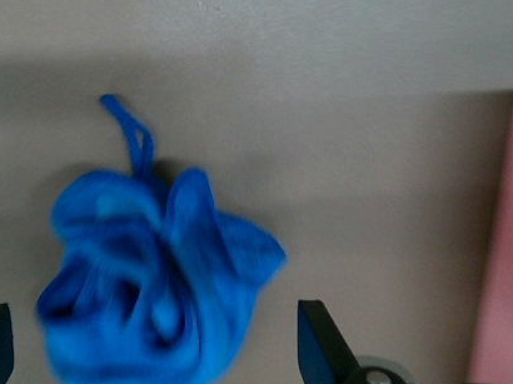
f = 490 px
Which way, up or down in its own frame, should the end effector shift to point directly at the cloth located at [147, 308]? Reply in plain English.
For pointing at the cloth located at [147, 308], the required vertical shift in the gripper's frame is down.
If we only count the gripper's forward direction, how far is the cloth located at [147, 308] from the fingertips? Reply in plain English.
The along-axis distance from the fingertips to the cloth located at [147, 308] works out to 5.1 cm.
